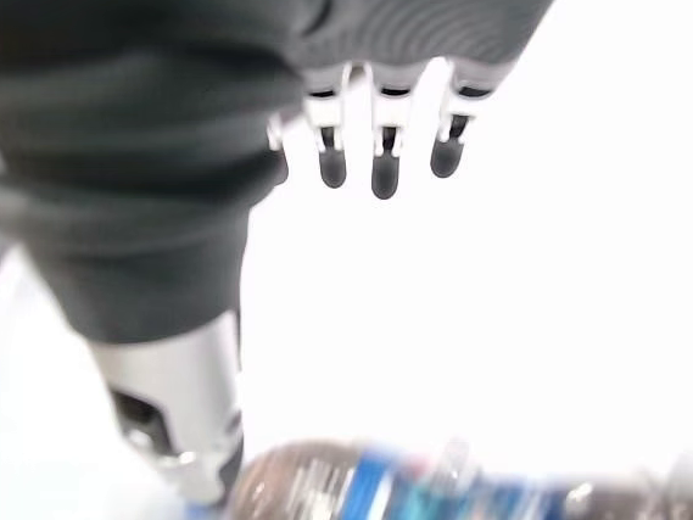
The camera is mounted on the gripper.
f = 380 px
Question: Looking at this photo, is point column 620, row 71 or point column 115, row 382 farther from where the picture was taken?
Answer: point column 620, row 71

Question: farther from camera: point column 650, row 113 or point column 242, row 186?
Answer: point column 650, row 113

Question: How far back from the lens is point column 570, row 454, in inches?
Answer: 7.2

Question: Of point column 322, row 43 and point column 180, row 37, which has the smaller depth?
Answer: point column 180, row 37

